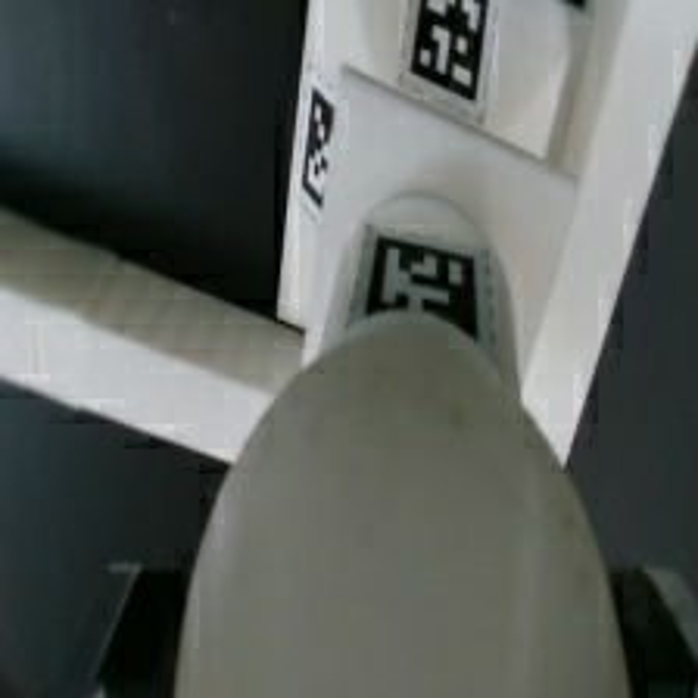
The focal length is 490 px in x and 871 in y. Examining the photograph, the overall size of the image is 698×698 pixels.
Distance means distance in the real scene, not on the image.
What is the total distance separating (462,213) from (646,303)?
0.378ft

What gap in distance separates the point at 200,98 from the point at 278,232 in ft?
0.12

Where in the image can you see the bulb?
[391,515]

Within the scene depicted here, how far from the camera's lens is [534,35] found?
6.07 inches

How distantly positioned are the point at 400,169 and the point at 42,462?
19.3cm

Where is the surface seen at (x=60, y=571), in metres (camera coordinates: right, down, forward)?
(-0.142, 0.062, 0.240)

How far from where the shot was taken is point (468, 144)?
114 millimetres

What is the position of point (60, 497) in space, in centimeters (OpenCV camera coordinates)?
(-13.5, 4.0, 22.8)

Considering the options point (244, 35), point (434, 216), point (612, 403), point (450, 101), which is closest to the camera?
point (434, 216)

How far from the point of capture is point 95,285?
17.8cm

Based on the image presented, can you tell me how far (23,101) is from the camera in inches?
7.05

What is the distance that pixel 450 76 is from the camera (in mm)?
150

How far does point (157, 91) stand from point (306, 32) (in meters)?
0.06

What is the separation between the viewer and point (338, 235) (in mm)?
119

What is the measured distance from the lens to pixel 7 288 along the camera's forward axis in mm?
166

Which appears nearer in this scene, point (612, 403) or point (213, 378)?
point (213, 378)

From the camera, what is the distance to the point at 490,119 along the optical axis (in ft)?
0.50

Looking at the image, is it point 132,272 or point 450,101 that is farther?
point 132,272
